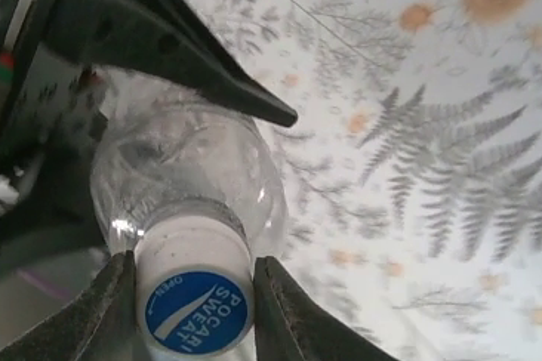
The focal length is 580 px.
Quick one: fingertip distance to the bottle seen at column 211, row 176, in cm? Just the number.
4.9
